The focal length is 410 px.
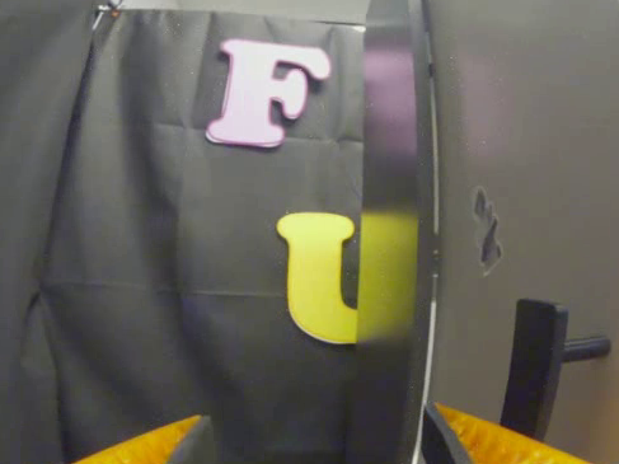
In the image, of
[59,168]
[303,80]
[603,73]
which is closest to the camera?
[603,73]

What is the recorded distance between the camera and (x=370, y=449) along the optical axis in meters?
0.467

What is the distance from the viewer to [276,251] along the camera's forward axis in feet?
2.837

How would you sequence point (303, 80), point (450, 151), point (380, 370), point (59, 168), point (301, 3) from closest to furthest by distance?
1. point (450, 151)
2. point (380, 370)
3. point (59, 168)
4. point (303, 80)
5. point (301, 3)

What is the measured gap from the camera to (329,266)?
856 millimetres

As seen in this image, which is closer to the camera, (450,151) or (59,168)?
(450,151)

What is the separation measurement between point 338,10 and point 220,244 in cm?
226.2

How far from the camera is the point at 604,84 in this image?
0.144 meters

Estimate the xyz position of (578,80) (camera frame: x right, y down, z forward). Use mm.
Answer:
(142, -88, 165)

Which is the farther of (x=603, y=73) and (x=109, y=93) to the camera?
(x=109, y=93)

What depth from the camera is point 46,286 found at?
0.710 metres

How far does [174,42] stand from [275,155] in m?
0.454

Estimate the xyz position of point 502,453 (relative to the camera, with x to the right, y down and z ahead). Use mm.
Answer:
(55, 72, 90)

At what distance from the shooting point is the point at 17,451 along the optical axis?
501mm

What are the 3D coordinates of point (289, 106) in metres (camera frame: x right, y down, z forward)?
(-0.049, -0.350, 0.950)

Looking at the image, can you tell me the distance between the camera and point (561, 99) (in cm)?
18.4

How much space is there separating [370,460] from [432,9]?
63.3 centimetres

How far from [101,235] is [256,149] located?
16.17 inches

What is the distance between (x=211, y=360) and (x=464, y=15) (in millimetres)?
792

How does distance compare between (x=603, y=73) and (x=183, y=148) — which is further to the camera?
(x=183, y=148)

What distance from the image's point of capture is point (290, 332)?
0.831 meters

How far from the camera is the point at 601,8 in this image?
0.130m

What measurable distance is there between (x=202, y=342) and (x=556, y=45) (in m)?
0.804
